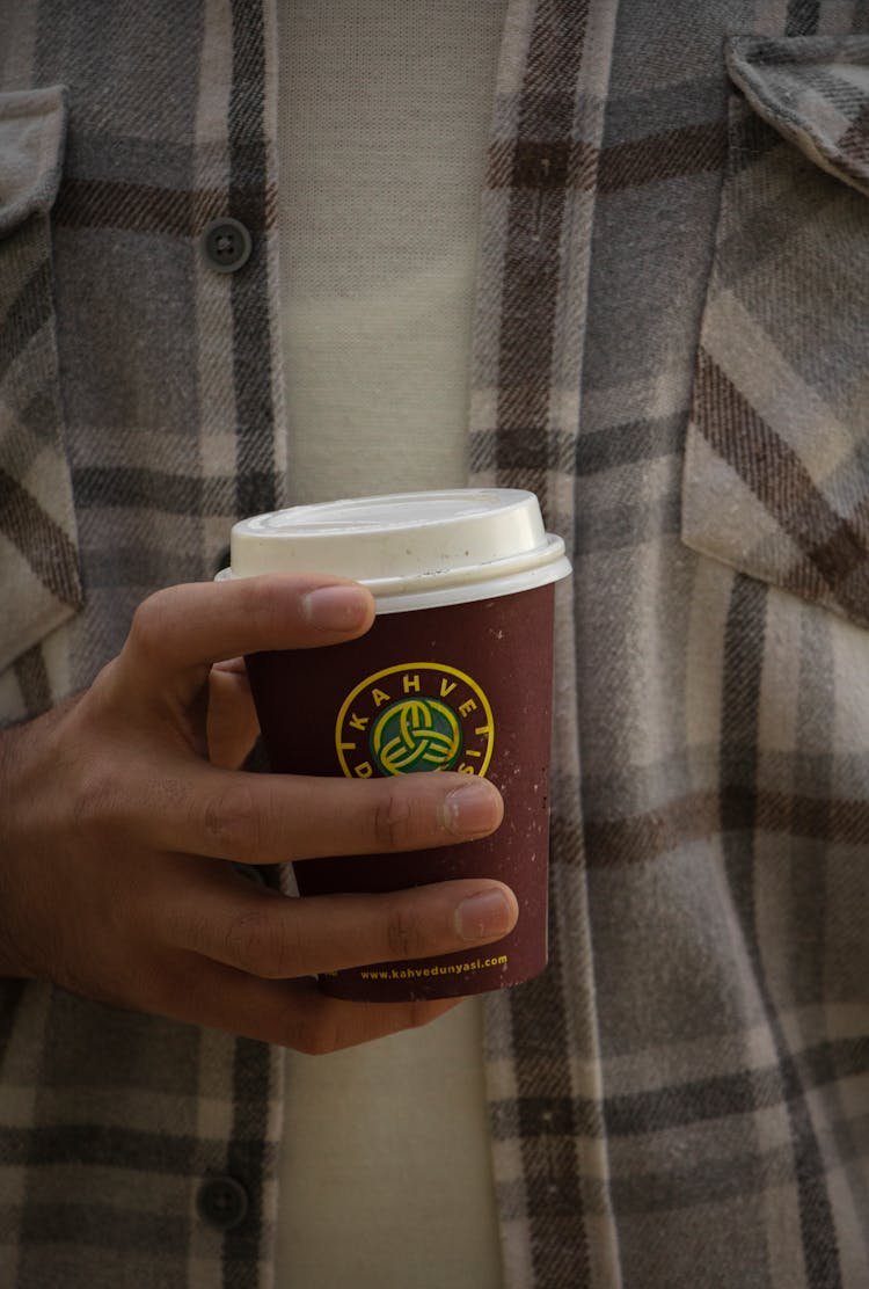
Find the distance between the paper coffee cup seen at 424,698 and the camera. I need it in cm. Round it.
44cm.
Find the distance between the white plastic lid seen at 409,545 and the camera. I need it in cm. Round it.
43cm.
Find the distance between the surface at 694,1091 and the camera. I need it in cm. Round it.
55cm.
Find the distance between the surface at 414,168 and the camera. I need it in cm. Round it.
55cm.
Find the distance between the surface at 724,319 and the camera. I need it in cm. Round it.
54cm.
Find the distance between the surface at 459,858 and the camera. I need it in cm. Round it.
45cm.
